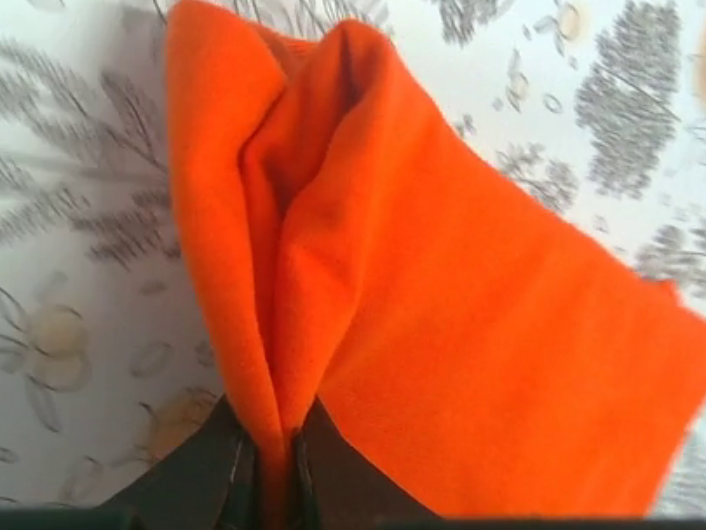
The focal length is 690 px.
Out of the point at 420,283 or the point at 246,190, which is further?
the point at 420,283

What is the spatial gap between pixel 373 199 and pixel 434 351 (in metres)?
0.057

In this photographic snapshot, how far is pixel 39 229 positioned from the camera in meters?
0.121

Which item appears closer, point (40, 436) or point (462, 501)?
point (40, 436)

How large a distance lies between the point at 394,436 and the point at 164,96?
98mm

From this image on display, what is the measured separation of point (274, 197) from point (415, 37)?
0.069 m

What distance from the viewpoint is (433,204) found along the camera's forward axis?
0.532ft

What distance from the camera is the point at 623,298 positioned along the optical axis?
0.231 metres

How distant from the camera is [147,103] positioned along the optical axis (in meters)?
0.130

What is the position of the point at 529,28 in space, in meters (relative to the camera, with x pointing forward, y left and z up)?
(0.196, -0.047, 0.064)

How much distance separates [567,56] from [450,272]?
8.2cm

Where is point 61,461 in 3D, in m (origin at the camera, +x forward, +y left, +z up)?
(0.132, 0.059, -0.040)

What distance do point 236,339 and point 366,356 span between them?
0.057 meters

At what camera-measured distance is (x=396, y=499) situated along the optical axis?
8.3cm

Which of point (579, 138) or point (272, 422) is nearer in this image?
point (272, 422)

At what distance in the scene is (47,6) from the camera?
0.115 m

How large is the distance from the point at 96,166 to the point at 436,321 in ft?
0.292

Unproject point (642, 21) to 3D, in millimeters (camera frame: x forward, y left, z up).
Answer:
(230, -90, 76)

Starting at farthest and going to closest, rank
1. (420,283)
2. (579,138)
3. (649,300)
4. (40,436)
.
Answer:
1. (649,300)
2. (579,138)
3. (420,283)
4. (40,436)

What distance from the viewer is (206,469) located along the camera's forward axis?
0.297 feet

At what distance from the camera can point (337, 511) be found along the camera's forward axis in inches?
3.03

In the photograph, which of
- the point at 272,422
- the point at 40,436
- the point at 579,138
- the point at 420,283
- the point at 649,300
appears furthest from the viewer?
the point at 649,300

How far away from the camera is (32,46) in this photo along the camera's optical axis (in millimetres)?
115
